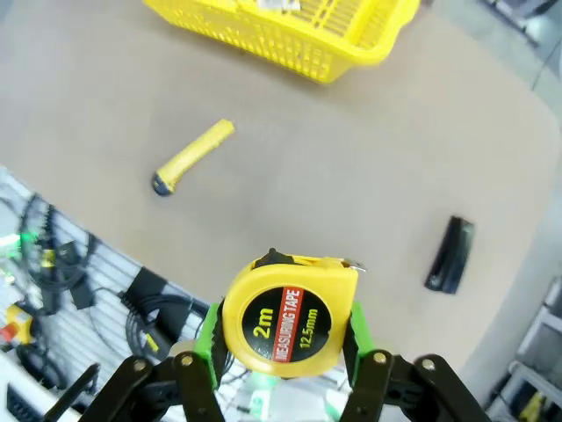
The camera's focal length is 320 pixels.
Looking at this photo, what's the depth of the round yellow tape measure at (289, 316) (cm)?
12.9
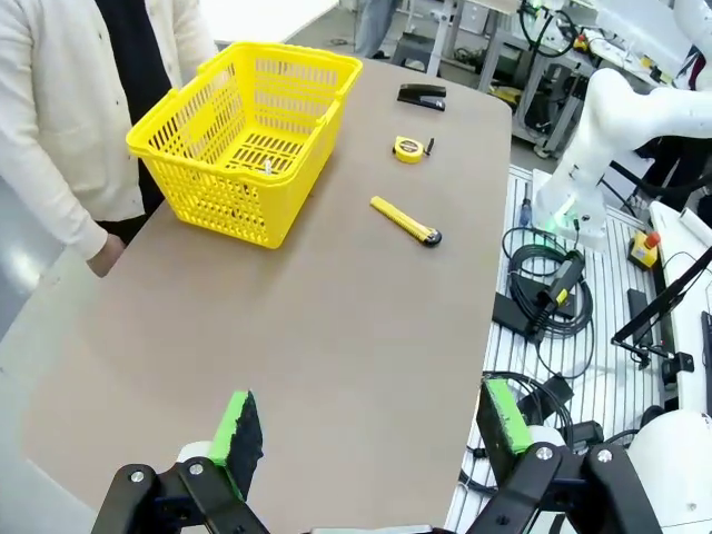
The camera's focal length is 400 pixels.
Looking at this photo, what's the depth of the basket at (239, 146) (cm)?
75.7
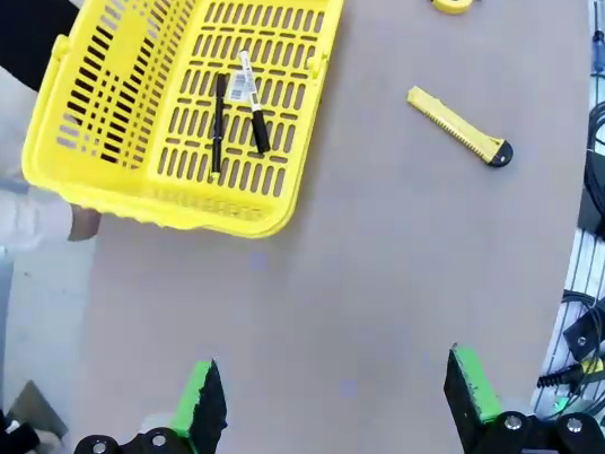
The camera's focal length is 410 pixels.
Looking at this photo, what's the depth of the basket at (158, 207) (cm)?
29.2
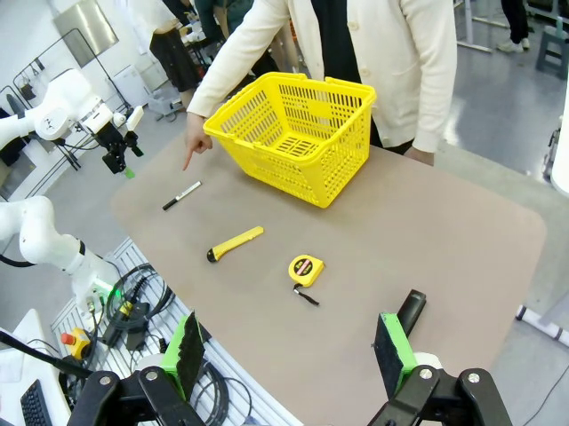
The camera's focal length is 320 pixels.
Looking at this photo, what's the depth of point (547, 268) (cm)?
122.7
